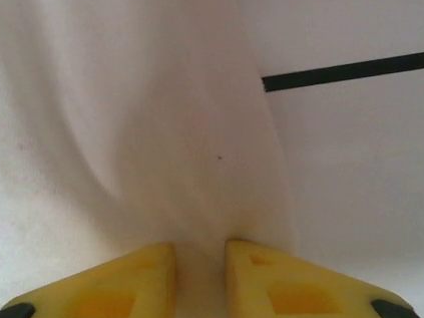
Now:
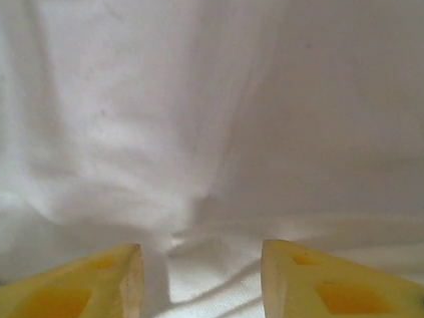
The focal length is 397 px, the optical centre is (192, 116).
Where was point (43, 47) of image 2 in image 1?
out of view
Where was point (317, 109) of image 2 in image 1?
[91, 188]
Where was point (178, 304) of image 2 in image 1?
out of view
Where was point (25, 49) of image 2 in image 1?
out of view
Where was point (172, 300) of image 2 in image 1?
out of view
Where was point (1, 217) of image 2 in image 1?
out of view
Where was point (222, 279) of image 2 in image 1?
out of view
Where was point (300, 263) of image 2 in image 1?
on the gripper
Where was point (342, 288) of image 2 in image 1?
on the gripper
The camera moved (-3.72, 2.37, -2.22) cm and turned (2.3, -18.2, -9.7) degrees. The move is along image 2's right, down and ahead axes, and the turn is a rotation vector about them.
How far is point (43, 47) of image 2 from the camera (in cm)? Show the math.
Match in image 1: out of view, so can't triangulate
Depth ≈ 18.1 cm
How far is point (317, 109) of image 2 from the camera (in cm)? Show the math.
Match in image 1: (91, 188)
Lens distortion: small
Without the rotation = (91, 188) rotated by (-2.3, 18.2, 9.7) degrees = (207, 195)
Disparity in x = 207 - 317 = -110 px
Pixels from centre = 207 - 192 = 15 px
Depth = (focal length · move right - pixels from centre · move ahead) / disparity = (397 · (-3.72) - 15 · (-2.22)) / (-110) = (-1476.84 - (-33.3)) / (-110) = -1443.54 / (-110) = 13.1 cm
